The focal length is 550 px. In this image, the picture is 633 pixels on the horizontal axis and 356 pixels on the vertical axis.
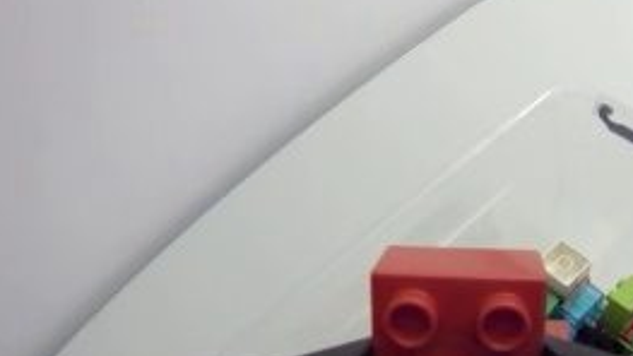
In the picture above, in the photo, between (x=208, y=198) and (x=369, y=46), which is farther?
(x=369, y=46)

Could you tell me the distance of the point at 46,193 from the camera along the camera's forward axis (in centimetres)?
47.5

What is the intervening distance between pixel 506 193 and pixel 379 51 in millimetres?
399

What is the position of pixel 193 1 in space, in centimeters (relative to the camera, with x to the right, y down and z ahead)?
(-12.3, -16.6, 49.5)

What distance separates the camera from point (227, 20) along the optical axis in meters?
0.527

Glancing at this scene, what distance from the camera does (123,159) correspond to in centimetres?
52.0

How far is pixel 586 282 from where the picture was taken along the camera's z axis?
14.46 inches

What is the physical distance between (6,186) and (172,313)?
20.3cm

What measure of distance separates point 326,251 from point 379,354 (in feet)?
1.361

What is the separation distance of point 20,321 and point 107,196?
0.164 meters

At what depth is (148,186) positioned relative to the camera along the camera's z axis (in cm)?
55.1

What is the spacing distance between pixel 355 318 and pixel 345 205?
9.95 inches

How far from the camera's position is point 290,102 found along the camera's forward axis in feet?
2.065

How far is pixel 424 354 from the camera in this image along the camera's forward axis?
0.318ft

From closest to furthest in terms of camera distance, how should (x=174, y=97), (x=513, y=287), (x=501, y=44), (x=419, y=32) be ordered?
(x=513, y=287) → (x=174, y=97) → (x=501, y=44) → (x=419, y=32)

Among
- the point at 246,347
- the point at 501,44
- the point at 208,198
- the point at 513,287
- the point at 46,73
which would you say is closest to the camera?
the point at 513,287

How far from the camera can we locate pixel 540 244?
14.53 inches

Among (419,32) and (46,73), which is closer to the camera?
(46,73)

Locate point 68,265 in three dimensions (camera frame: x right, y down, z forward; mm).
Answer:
(-261, 84, 520)

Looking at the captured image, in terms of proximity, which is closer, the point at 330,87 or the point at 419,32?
the point at 330,87

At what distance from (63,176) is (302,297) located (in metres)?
0.322

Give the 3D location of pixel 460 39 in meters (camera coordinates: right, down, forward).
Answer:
(0.184, -0.184, 0.683)

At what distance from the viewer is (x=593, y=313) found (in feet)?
1.155
